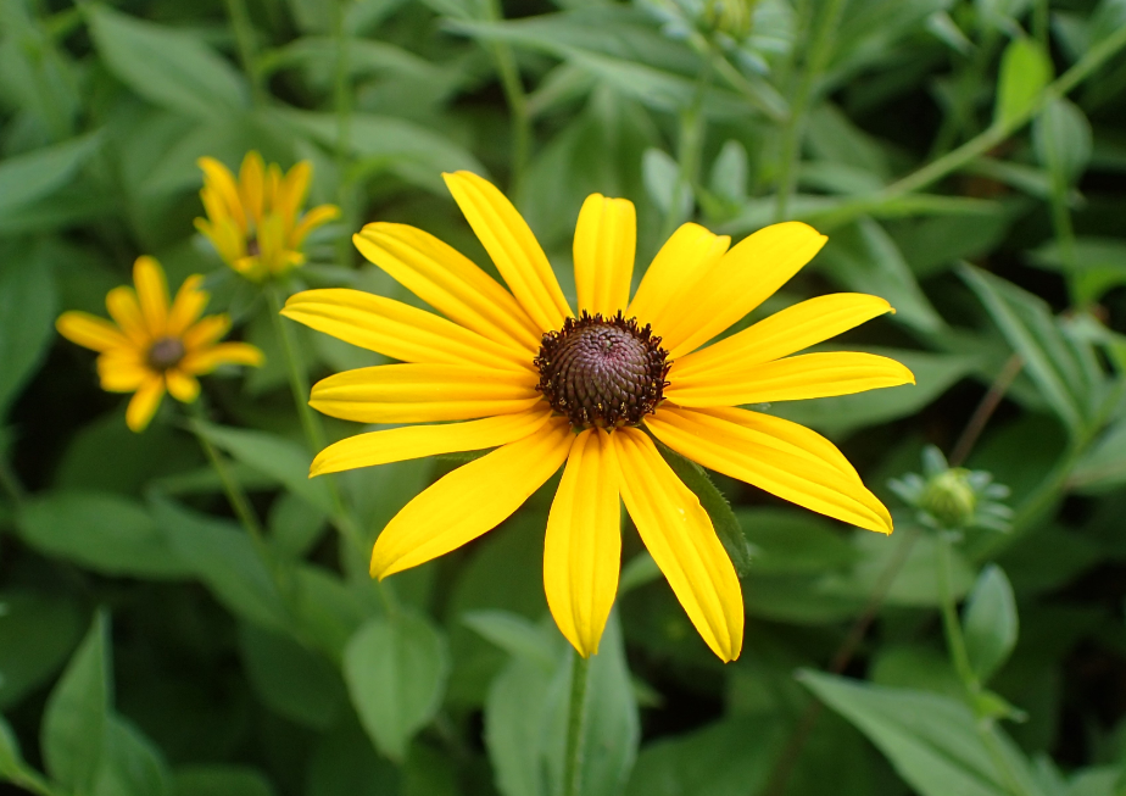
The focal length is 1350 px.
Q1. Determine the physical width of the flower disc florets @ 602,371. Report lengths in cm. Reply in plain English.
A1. Something like 1.6 centimeters.

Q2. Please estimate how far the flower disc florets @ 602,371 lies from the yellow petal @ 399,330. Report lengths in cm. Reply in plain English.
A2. Somewhere around 2.5 centimeters.

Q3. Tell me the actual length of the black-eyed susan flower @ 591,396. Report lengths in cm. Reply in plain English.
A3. About 7.4 centimeters, I think.

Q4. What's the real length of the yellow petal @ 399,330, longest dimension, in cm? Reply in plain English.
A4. around 3.0 centimeters

